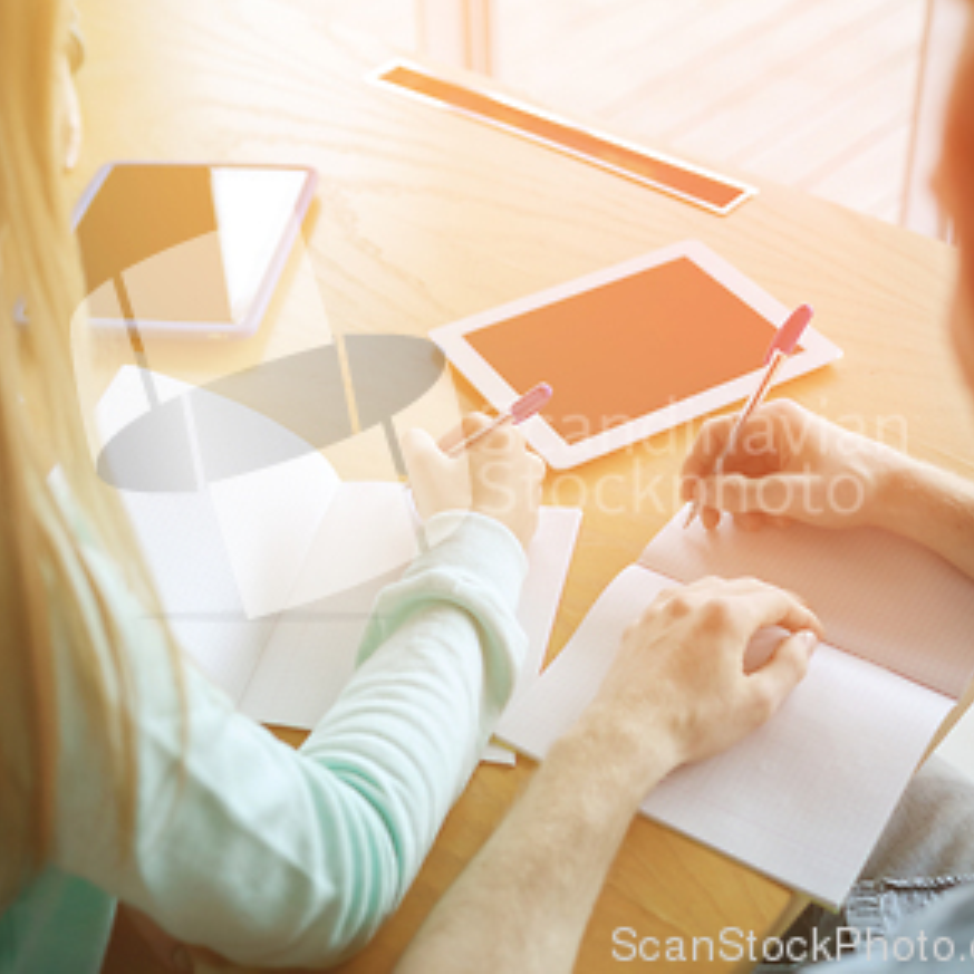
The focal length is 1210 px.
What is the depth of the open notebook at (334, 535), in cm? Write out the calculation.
Endpoints: (99, 414), (569, 566)
Actual size ≈ 35.4 cm
Apparent size = √((569 - 99)² + (566 - 414)²) = 494 px
Depth = focal length · actual size / apparent size = 1210 · 35.4 / 494 = 86.7 cm
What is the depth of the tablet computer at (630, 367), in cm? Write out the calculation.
Endpoints: (490, 404), (778, 300)
Actual size ≈ 26.9 cm
Apparent size = √((778 - 490)² + (404 - 300)²) = 306 px
Depth = focal length · actual size / apparent size = 1210 · 26.9 / 306 = 106.4 cm
